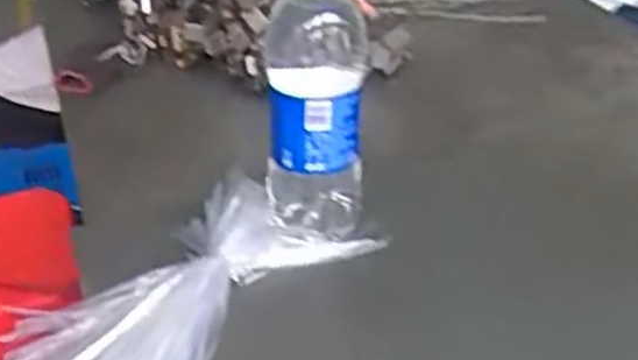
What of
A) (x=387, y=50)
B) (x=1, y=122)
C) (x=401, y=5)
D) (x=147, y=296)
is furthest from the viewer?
(x=1, y=122)

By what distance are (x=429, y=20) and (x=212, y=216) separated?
805 millimetres

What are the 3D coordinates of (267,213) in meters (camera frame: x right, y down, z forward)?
(-0.060, 0.039, 0.981)

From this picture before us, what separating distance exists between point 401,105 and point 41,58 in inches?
57.12

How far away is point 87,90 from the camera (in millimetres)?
1352

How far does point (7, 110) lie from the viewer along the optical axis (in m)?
2.21

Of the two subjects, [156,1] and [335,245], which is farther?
[156,1]

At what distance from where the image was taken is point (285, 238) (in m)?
0.97

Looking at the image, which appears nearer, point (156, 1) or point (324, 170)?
point (324, 170)

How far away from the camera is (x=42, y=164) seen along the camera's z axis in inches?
77.18

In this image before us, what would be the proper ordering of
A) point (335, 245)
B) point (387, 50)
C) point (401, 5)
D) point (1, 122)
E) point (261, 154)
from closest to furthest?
point (335, 245) → point (261, 154) → point (387, 50) → point (401, 5) → point (1, 122)

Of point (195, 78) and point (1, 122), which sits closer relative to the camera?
point (195, 78)

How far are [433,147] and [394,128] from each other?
74 millimetres

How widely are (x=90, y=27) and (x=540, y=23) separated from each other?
859mm

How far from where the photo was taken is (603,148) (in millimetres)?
1145

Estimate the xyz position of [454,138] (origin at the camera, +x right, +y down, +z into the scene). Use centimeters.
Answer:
(18.7, -5.8, 119.9)

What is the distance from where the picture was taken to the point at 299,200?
3.176 ft

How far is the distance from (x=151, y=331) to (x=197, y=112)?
58.5 cm

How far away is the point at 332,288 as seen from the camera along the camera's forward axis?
37.86 inches

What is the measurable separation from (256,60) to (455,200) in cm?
37.4

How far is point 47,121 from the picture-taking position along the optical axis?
6.957ft

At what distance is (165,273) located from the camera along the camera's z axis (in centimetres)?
87.8

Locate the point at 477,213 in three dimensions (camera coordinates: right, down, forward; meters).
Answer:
(0.209, 0.045, 1.140)
